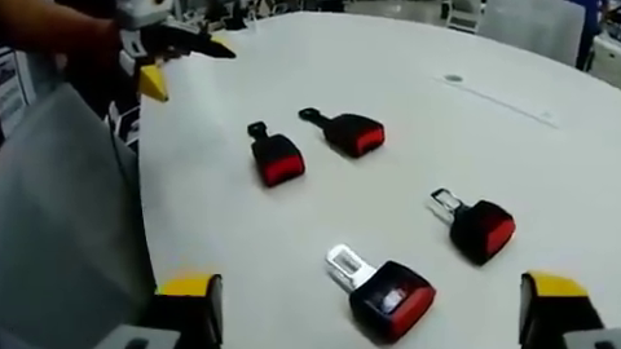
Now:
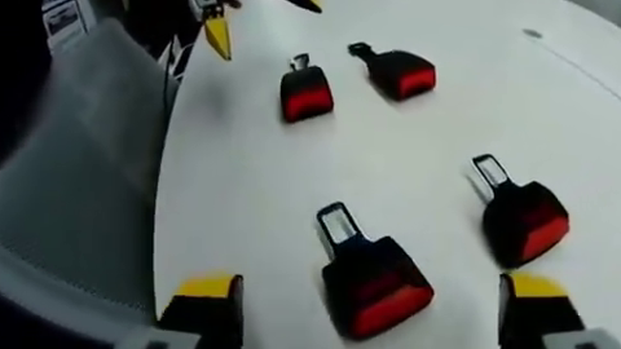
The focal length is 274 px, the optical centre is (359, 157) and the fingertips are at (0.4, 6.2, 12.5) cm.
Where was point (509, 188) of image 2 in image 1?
[463, 209]
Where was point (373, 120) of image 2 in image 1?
[339, 177]
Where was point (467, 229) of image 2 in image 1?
[440, 245]
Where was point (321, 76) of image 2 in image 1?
[288, 144]
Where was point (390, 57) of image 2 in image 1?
[342, 120]
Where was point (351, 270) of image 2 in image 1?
[372, 290]
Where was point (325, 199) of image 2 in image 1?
[326, 244]
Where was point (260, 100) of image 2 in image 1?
[232, 169]
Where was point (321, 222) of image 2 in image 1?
[330, 263]
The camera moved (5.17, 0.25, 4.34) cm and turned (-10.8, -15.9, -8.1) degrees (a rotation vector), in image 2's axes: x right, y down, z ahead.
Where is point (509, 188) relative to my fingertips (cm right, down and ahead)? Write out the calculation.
Match in image 1: (463, 209)
Lens distortion: too large to triangulate
Depth by eye ≈ 16.3 cm
Right of the camera ≈ 10.0 cm
Down from the camera ≈ 2.0 cm
From the fingertips = (right, down, depth) - fingertips = (10.0, 2.0, 16.3) - (0.4, 6.2, 12.5) = (9.6, -4.2, 3.8) cm
Between the fingers? no
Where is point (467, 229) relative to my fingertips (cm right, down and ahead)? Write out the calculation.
Match in image 1: (440, 245)
Lens distortion: too large to triangulate
Depth by eye ≈ 16.9 cm
Right of the camera ≈ 7.2 cm
Down from the camera ≈ 4.8 cm
From the fingertips = (right, down, depth) - fingertips = (7.2, 4.8, 16.9) - (0.4, 6.2, 12.5) = (6.8, -1.4, 4.4) cm
Between the fingers? no
